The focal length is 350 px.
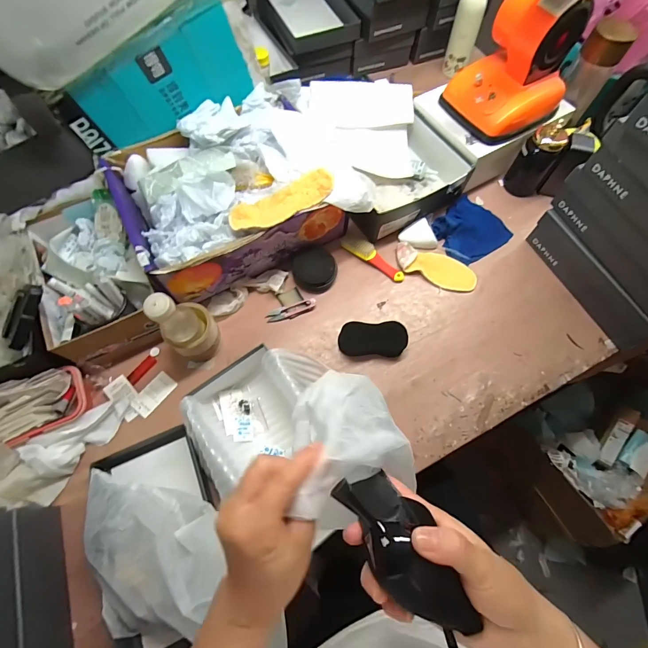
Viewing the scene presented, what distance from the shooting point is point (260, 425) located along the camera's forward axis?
0.614 metres

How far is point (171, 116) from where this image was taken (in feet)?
2.252

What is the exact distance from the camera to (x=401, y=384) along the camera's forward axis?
656 mm

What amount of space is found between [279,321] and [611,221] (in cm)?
61.6

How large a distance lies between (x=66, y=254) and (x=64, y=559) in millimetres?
545

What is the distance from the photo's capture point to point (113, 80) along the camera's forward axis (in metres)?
0.595

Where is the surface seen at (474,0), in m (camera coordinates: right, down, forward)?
(0.369, -0.796, 0.849)

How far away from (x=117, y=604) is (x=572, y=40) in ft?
3.979

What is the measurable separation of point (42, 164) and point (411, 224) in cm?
73.9

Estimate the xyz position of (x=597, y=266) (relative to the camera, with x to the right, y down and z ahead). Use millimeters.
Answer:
(513, -108, 647)

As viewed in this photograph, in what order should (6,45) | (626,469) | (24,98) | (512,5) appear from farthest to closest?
(626,469), (512,5), (24,98), (6,45)

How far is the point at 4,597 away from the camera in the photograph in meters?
0.424

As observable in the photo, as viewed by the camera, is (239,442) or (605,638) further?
(605,638)

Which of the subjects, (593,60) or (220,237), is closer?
(220,237)

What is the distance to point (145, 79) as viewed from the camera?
61.9cm

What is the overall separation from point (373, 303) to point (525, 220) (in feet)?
1.380

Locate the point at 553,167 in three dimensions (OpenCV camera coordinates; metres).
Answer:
(0.511, -0.349, 0.769)

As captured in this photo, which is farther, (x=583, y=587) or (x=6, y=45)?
(x=583, y=587)

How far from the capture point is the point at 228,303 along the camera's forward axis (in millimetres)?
716

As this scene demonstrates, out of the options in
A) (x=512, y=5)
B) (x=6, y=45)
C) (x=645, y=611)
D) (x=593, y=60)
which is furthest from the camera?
(x=645, y=611)

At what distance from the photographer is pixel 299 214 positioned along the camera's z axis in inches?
25.01

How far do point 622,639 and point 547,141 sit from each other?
56.77 inches

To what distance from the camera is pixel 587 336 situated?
2.243ft
